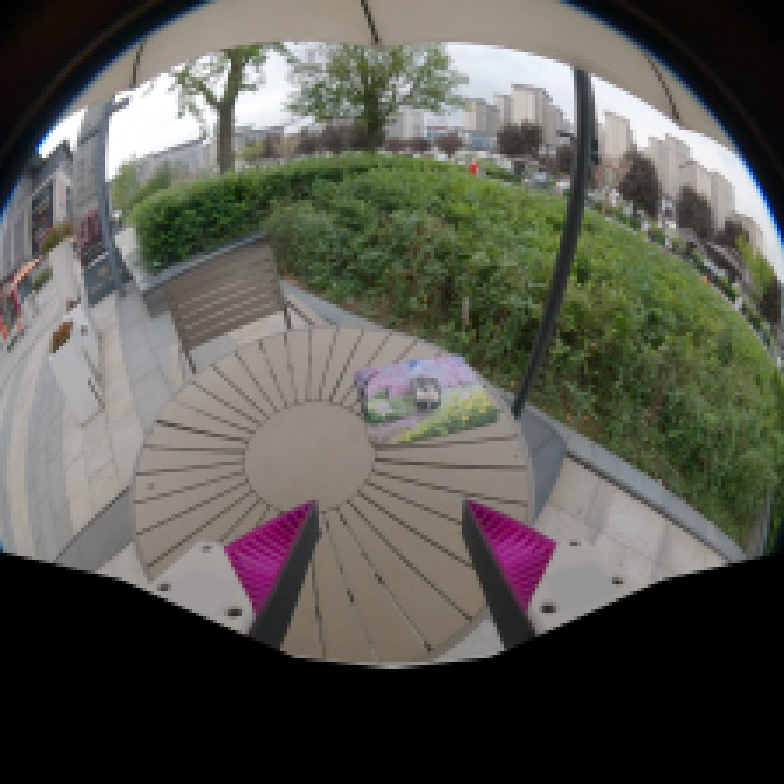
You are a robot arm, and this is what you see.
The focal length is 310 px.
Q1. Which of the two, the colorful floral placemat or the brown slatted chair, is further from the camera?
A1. the brown slatted chair

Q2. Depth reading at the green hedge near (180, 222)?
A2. 229.6 centimeters

